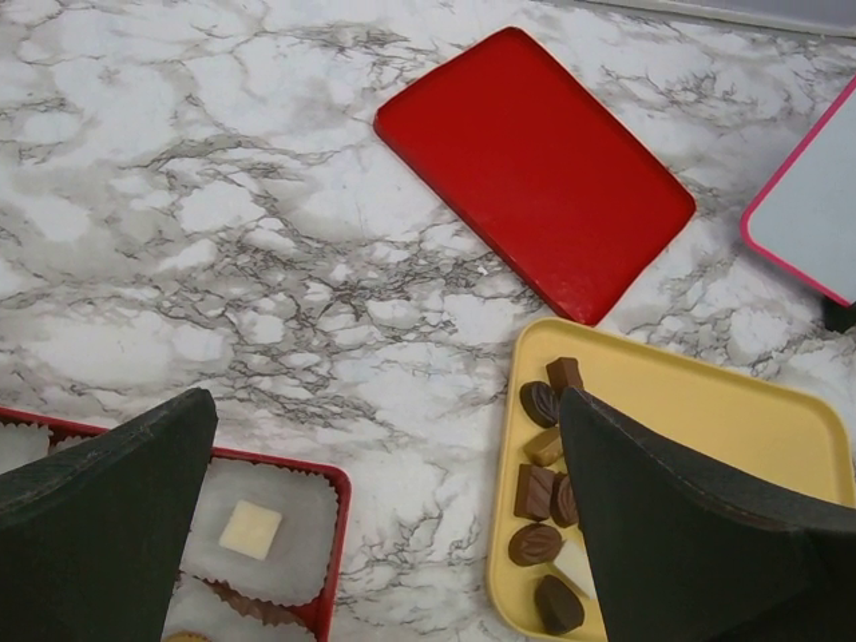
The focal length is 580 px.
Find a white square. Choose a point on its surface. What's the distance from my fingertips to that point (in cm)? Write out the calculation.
Where the fingertips would meet: at (384, 401), depth: about 14.9 cm
White square: at (252, 527), depth: about 32.7 cm
Forward = object depth - fingertip depth = 32.7 - 14.9 = 17.8 cm
Right of the fingertips: about -8.4 cm
Down from the fingertips: about 9.4 cm
Straight-line distance = sqrt(forward^2 + right^2 + down^2) = sqrt(17.8^2 + (-8.4)^2 + 9.4^2) = 21.8 cm
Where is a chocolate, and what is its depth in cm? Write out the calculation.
Pixel: (535, 542)
Opposite edges: (509, 549), (562, 538)
Apparent size = sqrt((562 - 509)^2 + (549 - 538)^2) = 54 px
Real size: about 3.6 cm
Distance from the camera = focal length * real size / apparent size = 580 * 3.6 / 54 = 38.7 cm
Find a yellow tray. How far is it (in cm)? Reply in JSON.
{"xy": [768, 428], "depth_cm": 47.5}
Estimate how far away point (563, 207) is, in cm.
49.7
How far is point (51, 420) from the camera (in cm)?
29.6
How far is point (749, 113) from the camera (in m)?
0.625
